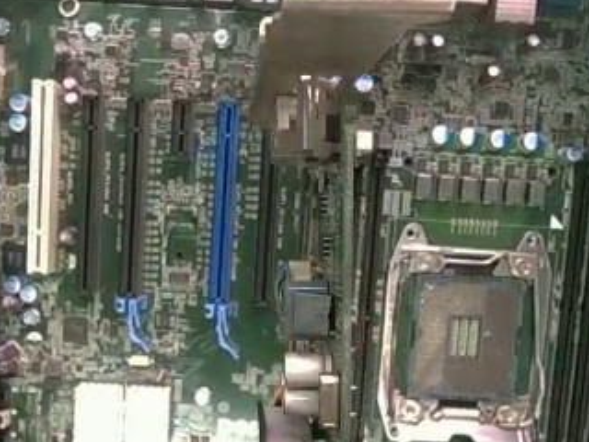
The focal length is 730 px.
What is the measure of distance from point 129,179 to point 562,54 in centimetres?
20.4

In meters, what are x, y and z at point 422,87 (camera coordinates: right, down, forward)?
(0.057, -0.060, 0.338)

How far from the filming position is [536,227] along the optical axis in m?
0.341

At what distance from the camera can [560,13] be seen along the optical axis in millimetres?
339

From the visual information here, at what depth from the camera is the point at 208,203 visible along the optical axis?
33.5 centimetres

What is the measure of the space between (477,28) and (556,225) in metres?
0.097

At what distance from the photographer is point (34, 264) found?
31.8cm

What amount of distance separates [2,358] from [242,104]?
0.161m

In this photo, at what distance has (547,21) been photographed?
13.37 inches

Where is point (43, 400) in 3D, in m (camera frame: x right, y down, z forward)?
(-0.119, 0.085, 0.332)

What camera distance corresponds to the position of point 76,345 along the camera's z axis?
33.2 cm

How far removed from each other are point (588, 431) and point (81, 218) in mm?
258

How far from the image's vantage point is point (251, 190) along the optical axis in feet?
1.097

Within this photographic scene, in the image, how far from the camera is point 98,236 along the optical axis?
331 millimetres

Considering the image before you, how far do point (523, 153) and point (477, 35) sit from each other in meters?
0.057

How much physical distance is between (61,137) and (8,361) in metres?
0.107

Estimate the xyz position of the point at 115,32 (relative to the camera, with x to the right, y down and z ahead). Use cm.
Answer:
(-8.2, -8.5, 33.3)

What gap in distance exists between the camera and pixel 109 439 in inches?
12.86
